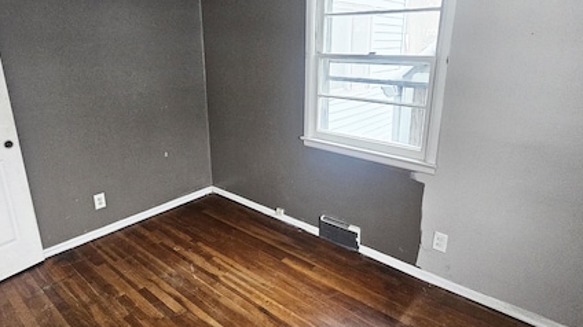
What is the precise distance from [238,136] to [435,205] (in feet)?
6.01

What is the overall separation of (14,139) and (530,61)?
10.1 feet

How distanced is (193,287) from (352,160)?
1.41 metres

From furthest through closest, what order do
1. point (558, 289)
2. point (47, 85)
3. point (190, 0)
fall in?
point (190, 0)
point (47, 85)
point (558, 289)

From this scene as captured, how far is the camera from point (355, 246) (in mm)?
2630

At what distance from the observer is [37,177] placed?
2.39 metres

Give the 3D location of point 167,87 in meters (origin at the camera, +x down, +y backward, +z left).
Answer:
(-0.70, -3.02, 1.14)

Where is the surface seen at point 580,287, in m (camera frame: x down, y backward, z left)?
(0.64, -1.82, -1.50)

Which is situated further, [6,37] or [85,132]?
[85,132]

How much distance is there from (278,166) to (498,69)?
1.79m

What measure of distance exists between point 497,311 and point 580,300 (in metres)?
0.42

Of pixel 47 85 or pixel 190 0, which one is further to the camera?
pixel 190 0

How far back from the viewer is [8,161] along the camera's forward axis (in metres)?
2.18

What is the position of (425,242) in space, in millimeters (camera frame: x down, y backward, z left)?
(516, -2281, -884)

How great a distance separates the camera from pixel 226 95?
317 centimetres

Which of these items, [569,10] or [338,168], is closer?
[569,10]

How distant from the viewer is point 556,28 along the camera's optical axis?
159cm

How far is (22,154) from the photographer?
2.28m

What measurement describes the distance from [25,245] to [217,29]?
2265 mm

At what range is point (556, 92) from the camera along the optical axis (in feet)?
5.45

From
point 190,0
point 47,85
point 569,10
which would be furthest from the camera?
point 190,0

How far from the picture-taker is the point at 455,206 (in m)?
2.10

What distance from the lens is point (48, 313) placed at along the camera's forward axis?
2022mm
